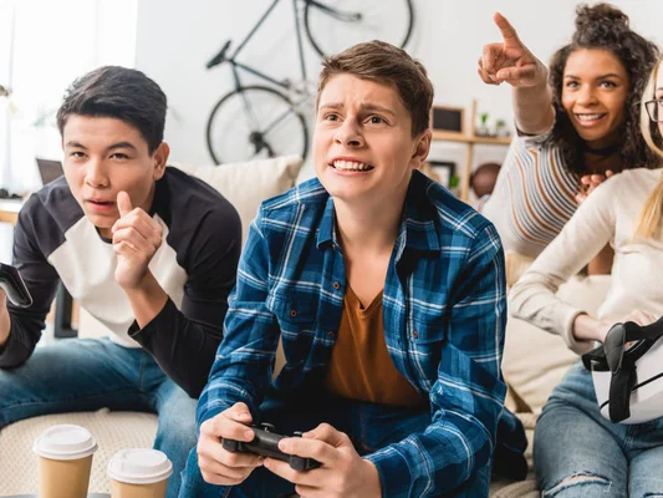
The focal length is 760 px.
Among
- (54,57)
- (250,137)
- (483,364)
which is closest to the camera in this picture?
(483,364)

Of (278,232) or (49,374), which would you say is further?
(49,374)

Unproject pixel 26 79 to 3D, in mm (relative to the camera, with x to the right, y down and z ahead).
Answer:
(-1445, -805, 3628)

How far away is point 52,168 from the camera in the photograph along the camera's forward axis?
2325mm

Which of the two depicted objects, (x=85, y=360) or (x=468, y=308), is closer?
(x=468, y=308)

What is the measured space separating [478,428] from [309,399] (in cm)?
32

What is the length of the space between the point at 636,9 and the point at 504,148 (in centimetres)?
119

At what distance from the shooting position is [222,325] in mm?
1488

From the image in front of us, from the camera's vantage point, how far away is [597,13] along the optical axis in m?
1.74

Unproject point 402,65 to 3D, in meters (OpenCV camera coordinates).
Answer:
(0.11, -0.29, 1.20)

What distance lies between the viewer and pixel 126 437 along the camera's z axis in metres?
1.50

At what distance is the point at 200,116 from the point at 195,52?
39 centimetres

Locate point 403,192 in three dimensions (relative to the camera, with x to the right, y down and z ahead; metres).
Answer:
(0.12, -0.09, 1.27)

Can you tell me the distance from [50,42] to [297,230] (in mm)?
2971

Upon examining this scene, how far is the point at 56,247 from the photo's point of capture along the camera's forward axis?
1561mm

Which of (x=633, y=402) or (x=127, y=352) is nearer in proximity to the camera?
(x=633, y=402)

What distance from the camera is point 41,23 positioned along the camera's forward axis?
3.68 meters

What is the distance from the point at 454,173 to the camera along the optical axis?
5032mm

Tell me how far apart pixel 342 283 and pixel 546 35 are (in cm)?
410

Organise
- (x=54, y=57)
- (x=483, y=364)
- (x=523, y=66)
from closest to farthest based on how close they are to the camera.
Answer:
(x=483, y=364)
(x=523, y=66)
(x=54, y=57)

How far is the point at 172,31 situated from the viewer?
463cm

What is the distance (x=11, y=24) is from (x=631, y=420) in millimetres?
3259

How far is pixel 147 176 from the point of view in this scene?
1.46 meters
